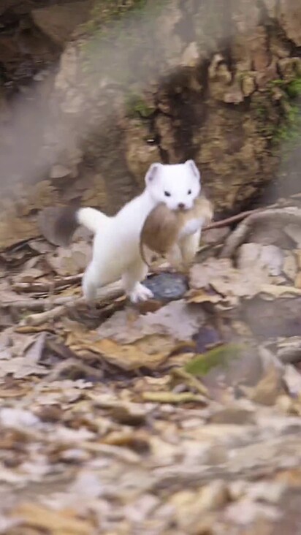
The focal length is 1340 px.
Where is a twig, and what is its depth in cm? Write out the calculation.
Pixel: (64, 305)
Opposite edges: (23, 319), (123, 290)
Span in the image = √((123 - 23)² + (319 - 290)²) = 104 px
True span ≈ 9.3 cm
Distance = focal length × true span / span in the image = 1340 × 9.3 / 104 = 119.8 cm
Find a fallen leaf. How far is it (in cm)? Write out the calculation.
Pixel: (154, 323)
Opposite edges: (97, 331), (204, 316)
Span in the image = √((204 - 97)² + (331 - 316)²) = 108 px
True span ≈ 8.9 cm
Distance = focal length × true span / span in the image = 1340 × 8.9 / 108 = 110.4 cm
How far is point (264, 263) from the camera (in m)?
1.190
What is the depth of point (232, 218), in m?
1.259
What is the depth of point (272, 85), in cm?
124.6
